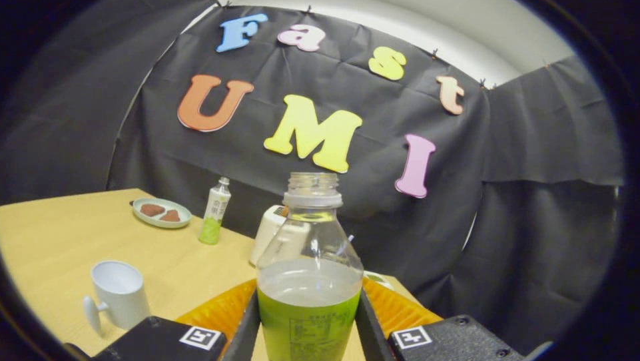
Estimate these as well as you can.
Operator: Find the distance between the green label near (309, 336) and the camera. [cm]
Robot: ~9.0 centimetres
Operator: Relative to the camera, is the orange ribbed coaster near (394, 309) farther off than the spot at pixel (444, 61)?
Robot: no
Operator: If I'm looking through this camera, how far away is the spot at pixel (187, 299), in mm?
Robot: ~268 millimetres
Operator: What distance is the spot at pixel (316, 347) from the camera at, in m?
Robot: ~0.090 metres
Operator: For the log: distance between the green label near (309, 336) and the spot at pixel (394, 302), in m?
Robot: ~0.054 metres
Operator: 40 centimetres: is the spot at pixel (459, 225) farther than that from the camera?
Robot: yes
